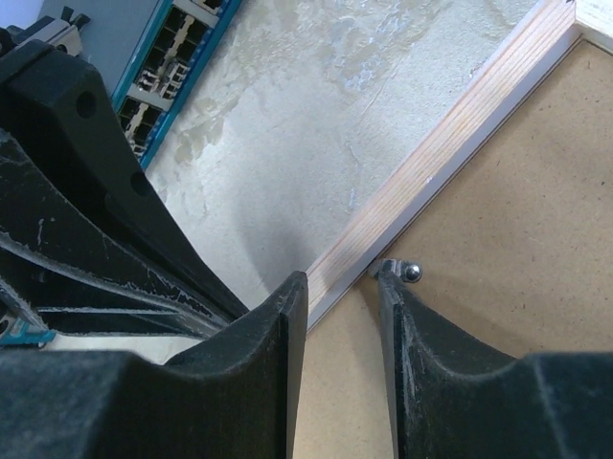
distance camera to pixel x=470, y=181 ... 13.6 centimeters
distance pixel x=110, y=141 to pixel x=105, y=196 ... 1.8 centimeters
further back: pixel x=345, y=173 or pixel x=293, y=284 ... Pixel x=345, y=173
Distance (pixel x=293, y=284, pixel x=345, y=173) ... 7.9 centimeters
pixel x=110, y=141 vs pixel x=204, y=86 farther ... Pixel x=204, y=86
